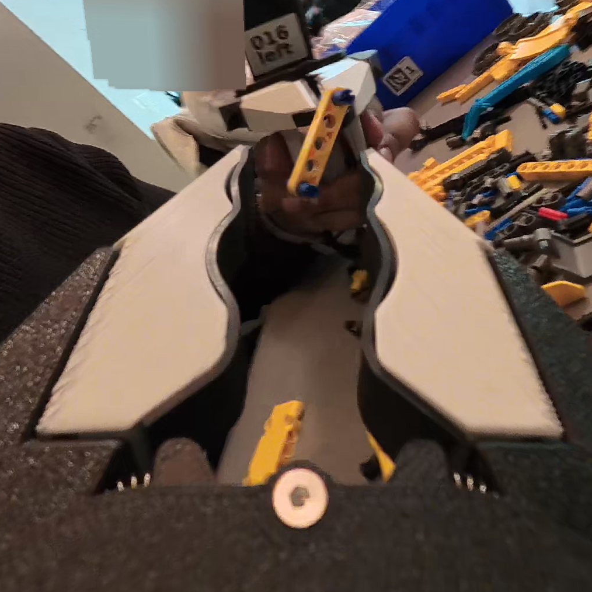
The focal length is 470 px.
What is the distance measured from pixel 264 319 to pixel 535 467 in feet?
1.22

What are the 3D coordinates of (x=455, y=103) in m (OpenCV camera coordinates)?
(0.154, -0.189, 0.418)

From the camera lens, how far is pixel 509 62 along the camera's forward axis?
0.36 m

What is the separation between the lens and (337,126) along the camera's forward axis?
0.479 feet

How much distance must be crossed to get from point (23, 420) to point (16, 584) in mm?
22

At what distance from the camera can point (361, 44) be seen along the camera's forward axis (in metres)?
0.48

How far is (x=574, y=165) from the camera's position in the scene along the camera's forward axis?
227mm

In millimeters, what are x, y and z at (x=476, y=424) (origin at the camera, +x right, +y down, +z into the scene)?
(25, 16, 68)

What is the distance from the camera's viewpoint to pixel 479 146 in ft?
1.03

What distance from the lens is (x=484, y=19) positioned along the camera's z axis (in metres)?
0.46

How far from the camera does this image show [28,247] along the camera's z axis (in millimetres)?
354

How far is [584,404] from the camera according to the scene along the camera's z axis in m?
0.07

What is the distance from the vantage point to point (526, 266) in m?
0.22

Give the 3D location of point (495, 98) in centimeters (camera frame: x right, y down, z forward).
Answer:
(15.1, -15.1, 32.5)

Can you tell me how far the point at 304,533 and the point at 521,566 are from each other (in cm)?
2.2
